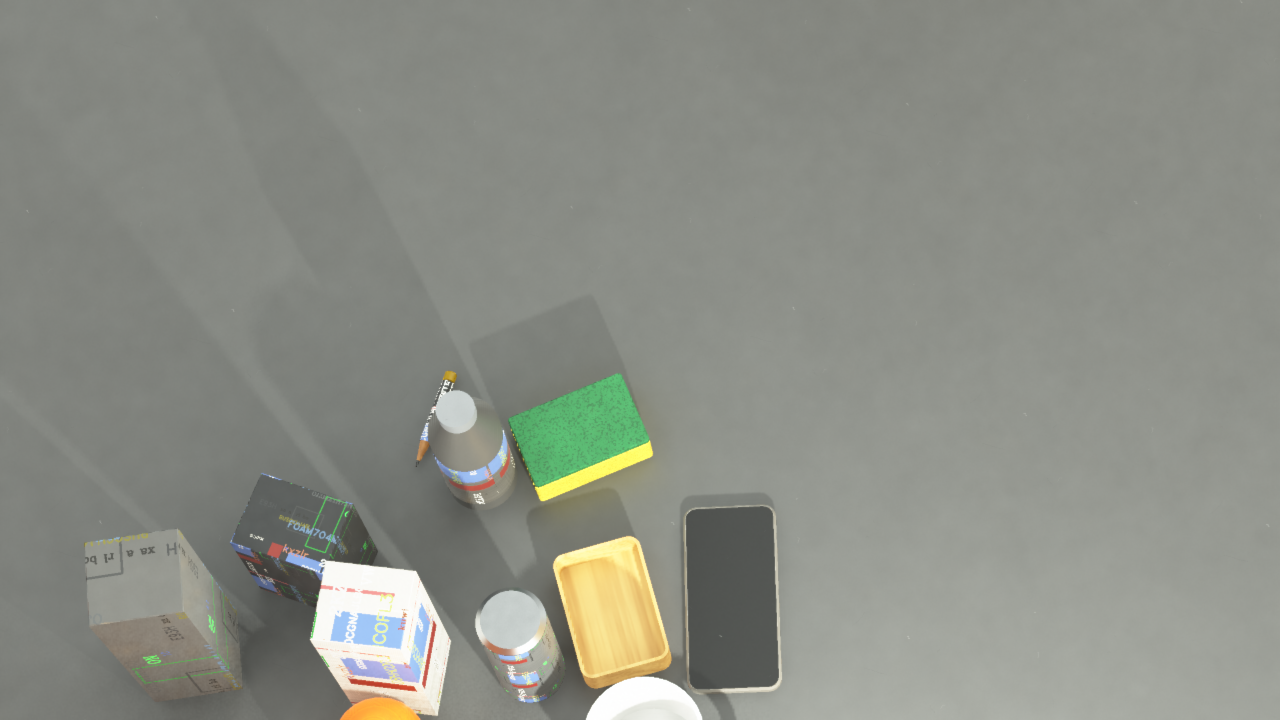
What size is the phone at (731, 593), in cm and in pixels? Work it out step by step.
True size ≈ 15.1 cm
Opposite edges: (728, 506), (735, 692)
Size in pixels = √((735 − 728)² + (692 − 506)²) = 186 px
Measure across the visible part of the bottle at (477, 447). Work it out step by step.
True size ≈ 5.5 cm
Opposite edges: (438, 463), (505, 436)
Size in pixels = √((505 − 438)² + (463 − 436)²) = 72 px
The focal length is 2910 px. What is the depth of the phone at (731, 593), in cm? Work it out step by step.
Distance = focal length × true size ÷ size in pixels = 2910 × 15.1 ÷ 186 = 236.2 cm
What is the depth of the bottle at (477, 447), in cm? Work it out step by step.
Distance = focal length × true size ÷ size in pixels = 2910 × 5.5 ÷ 72 = 222.3 cm
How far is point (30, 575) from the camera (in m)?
2.340
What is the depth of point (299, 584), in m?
2.255
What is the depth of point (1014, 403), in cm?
232.3
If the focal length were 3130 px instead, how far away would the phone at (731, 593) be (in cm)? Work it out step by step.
Distance = focal length × true size ÷ size in pixels = 3130 × 15.1 ÷ 186 = 254.1 cm
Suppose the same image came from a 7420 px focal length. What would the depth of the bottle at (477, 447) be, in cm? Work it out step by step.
Distance = focal length × true size ÷ size in pixels = 7420 × 5.5 ÷ 72 = 566.8 cm
